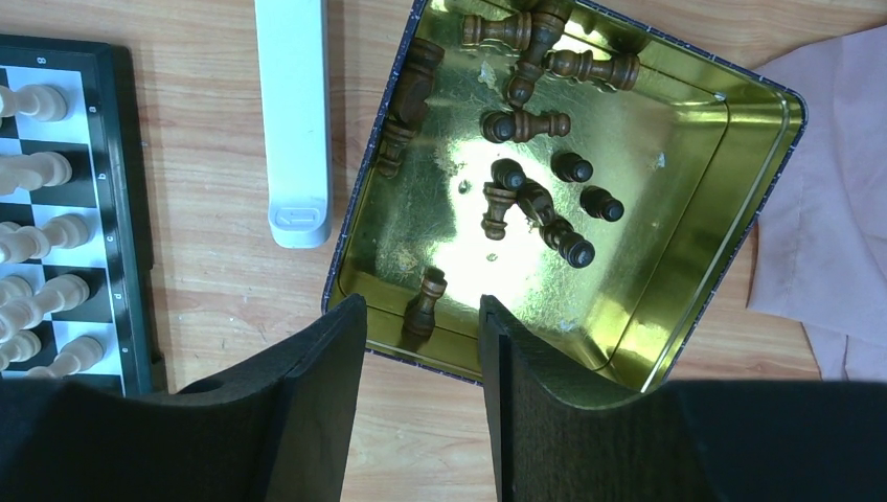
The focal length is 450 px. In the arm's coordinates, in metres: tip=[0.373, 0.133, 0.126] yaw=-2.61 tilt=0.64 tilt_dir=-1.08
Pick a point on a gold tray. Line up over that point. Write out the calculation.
Gold tray: at (688, 138)
Where the gripper would land: (422, 243)
Offset right in the picture ≈ 0.141 m
Offset up in the picture ≈ 0.056 m
Picture right, in the arm's axes = (cos(yaw), sin(yaw)) = (cos(-2.61), sin(-2.61)) = (-0.862, -0.507)
Picture up, in the arm's axes = (-sin(yaw), cos(yaw)) = (0.507, -0.862)
Move = offset right × picture right + offset up × picture up = 0.141 × (-0.862, -0.507) + 0.056 × (0.507, -0.862) = (-0.093, -0.120) m
Goal = tip + move = (0.373, 0.133) + (-0.093, -0.120) = (0.280, 0.013) m
Length of the move = √((-0.093)² + (-0.120)²) = 0.152 m
Lined up to begin with (within 0.02 m)? 0.152 ≥ 0.02, so no
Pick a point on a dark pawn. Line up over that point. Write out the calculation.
Dark pawn: at (598, 203)
Where the gripper would land: (422, 243)
Offset right in the picture ≈ 0.089 m
Offset up in the picture ≈ 0.024 m
Picture right, in the arm's axes = (cos(yaw), sin(yaw)) = (cos(-2.61), sin(-2.61)) = (-0.862, -0.507)
Picture up, in the arm's axes = (-sin(yaw), cos(yaw)) = (0.507, -0.862)
Move = offset right × picture right + offset up × picture up = 0.089 × (-0.862, -0.507) + 0.024 × (0.507, -0.862) = (-0.065, -0.066) m
Goal = tip + move = (0.373, 0.133) + (-0.065, -0.066) = (0.308, 0.067) m
Length of the move = √((-0.065)² + (-0.066)²) = 0.093 m
Lined up to begin with (within 0.02 m)? 0.093 ≥ 0.02, so no
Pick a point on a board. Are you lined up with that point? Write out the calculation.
Board: at (84, 68)
Where the gripper would land: (422, 243)
Offset right in the picture ≈ -0.155 m
Offset up in the picture ≈ 0.087 m
Picture right, in the arm's axes = (cos(yaw), sin(yaw)) = (cos(-2.61), sin(-2.61)) = (-0.862, -0.507)
Picture up, in the arm's axes = (-sin(yaw), cos(yaw)) = (0.507, -0.862)
Move = offset right × picture right + offset up × picture up = -0.155 × (-0.862, -0.507) + 0.087 × (0.507, -0.862) = (0.178, 0.004) m
Goal = tip + move = (0.373, 0.133) + (0.178, 0.004) = (0.551, 0.137) m
Length of the move = √(0.178² + 0.004²) = 0.178 m
Lined up (within 0.02 m)? 0.178 ≥ 0.02, so no
